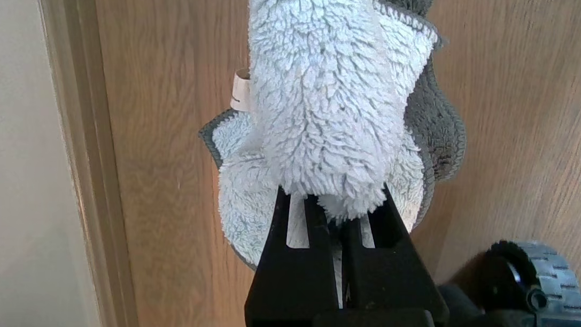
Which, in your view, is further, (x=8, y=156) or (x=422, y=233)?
(x=422, y=233)

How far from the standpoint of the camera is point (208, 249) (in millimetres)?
553

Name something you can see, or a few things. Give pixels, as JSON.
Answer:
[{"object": "pale grey-blue cloth", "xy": [324, 96]}]

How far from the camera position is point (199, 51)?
0.43 metres

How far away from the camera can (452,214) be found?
20.47 inches

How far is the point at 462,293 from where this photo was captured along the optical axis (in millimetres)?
509

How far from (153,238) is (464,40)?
0.52 metres

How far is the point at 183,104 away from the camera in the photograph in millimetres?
458

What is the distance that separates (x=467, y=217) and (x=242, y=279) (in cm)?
36.7

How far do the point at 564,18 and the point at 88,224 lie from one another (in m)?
0.64

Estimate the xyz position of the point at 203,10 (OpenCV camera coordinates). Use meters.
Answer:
(-0.102, -0.180, 0.411)

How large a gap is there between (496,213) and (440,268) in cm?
12.4

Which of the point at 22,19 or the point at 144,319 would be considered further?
the point at 144,319

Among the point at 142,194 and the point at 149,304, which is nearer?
the point at 142,194

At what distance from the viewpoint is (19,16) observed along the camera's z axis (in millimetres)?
322

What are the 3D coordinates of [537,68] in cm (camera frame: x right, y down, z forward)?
(31.1, -12.0, 43.0)

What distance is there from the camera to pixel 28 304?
37.8 cm

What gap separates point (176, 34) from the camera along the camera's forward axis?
422 mm
